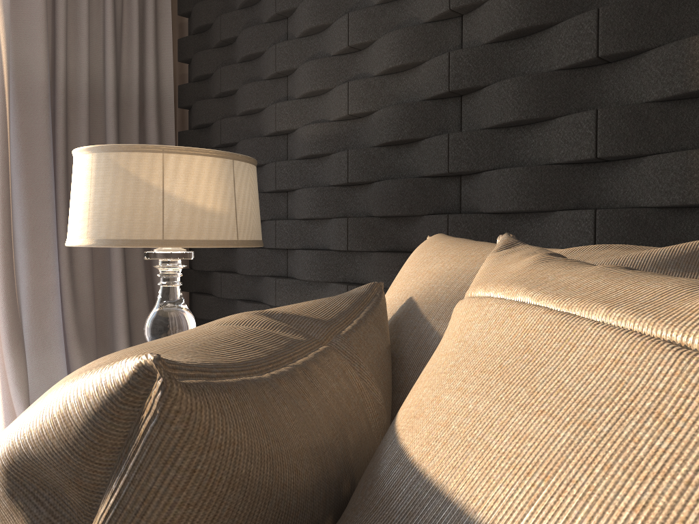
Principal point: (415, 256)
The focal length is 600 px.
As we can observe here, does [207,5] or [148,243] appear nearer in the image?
[148,243]

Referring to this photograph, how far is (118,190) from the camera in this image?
1319 millimetres

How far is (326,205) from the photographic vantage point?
1.86 m

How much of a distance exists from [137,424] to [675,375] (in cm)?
21

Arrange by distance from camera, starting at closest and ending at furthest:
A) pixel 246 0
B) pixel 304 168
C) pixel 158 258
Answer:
pixel 158 258
pixel 304 168
pixel 246 0

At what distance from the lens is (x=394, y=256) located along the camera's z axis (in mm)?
1620

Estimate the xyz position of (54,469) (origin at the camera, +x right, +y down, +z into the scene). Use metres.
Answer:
(-0.15, 0.09, 0.24)

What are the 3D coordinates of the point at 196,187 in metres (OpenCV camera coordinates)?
(-0.50, -0.15, 1.36)

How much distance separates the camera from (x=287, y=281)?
79.7 inches

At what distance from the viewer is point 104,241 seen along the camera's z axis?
132 centimetres

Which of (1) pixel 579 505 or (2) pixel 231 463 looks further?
(2) pixel 231 463

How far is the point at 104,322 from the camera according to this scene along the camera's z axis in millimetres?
2470

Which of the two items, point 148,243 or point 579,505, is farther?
point 148,243

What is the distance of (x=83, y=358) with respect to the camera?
231 centimetres

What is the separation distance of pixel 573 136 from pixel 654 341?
105 centimetres

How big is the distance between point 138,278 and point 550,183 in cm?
192

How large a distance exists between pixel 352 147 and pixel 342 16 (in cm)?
39

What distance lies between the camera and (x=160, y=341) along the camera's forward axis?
1.22ft

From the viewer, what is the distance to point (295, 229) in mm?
2001

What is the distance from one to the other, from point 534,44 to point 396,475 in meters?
1.23

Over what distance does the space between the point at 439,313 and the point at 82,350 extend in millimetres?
2129

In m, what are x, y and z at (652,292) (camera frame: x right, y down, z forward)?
(0.12, 0.02, 0.31)

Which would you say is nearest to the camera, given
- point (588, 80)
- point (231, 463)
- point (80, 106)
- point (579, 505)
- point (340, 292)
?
point (579, 505)
